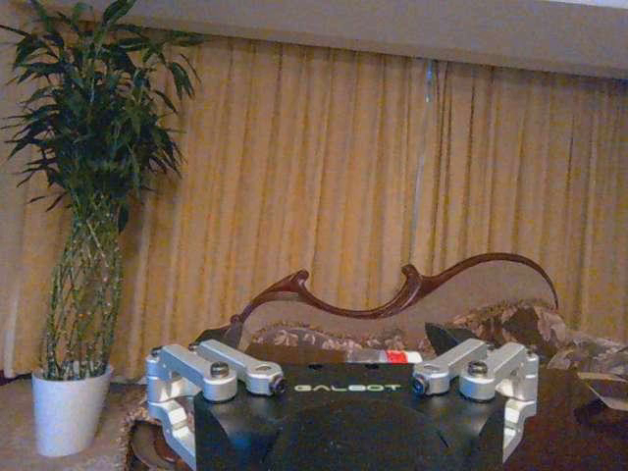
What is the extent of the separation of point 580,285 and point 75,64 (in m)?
3.173

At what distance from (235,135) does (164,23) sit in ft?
2.531

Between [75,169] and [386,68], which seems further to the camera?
[386,68]

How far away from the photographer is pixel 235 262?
8.179 feet

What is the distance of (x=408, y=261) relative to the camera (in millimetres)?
2525

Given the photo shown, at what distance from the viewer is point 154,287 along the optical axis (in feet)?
8.038

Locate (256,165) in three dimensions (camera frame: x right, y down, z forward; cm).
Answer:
(-38.0, -48.4, 249.5)

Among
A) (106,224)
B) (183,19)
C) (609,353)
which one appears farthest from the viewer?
(183,19)

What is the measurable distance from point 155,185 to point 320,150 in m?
1.073

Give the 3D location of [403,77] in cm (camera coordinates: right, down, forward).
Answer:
(58.3, -107.8, 253.9)

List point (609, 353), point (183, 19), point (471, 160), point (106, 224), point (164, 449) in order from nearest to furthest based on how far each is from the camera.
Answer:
point (164, 449)
point (609, 353)
point (106, 224)
point (183, 19)
point (471, 160)

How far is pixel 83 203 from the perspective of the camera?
69.49 inches

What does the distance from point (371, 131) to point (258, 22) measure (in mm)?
937

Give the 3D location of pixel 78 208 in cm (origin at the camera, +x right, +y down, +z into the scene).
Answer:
(-108.5, -14.6, 176.1)

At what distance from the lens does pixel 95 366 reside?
6.025ft

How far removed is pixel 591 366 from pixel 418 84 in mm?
1917

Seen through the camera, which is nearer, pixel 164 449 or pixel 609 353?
pixel 164 449

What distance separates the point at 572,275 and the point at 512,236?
48.4 centimetres

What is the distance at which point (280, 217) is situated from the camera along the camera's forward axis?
98.27 inches

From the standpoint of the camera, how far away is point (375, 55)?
2.537 meters

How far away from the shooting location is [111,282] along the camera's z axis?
1.922m

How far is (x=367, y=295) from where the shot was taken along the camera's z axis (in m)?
2.529

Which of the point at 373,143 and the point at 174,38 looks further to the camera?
the point at 373,143
